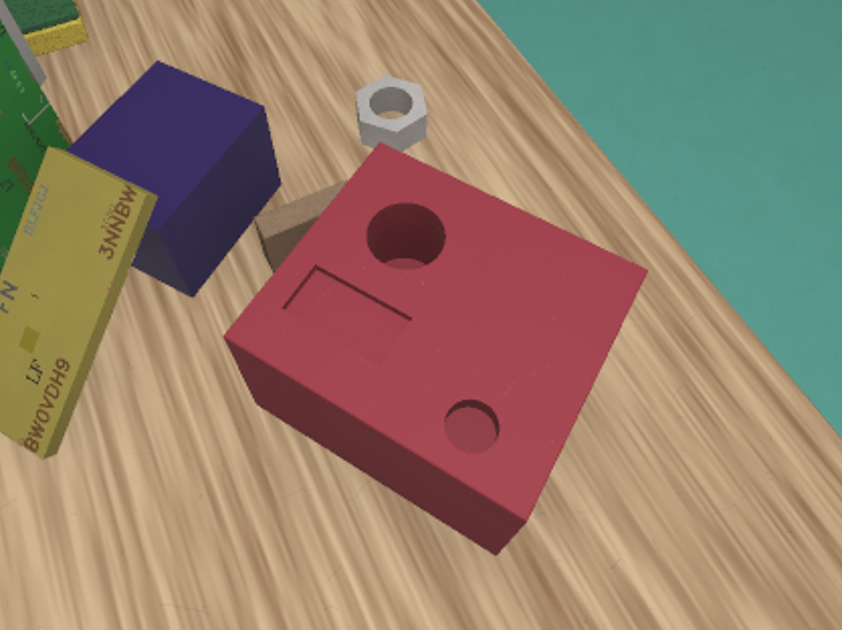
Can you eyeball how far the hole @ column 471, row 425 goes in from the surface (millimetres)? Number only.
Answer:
9
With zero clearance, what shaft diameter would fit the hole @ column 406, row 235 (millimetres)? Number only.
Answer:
33
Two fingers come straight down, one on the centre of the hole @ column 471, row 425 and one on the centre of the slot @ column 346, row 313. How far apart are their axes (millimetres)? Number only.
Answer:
63
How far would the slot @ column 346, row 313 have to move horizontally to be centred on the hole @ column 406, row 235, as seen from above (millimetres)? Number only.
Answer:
42
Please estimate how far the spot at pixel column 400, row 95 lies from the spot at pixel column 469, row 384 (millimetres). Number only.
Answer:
212
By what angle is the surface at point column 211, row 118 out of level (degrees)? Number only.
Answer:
0
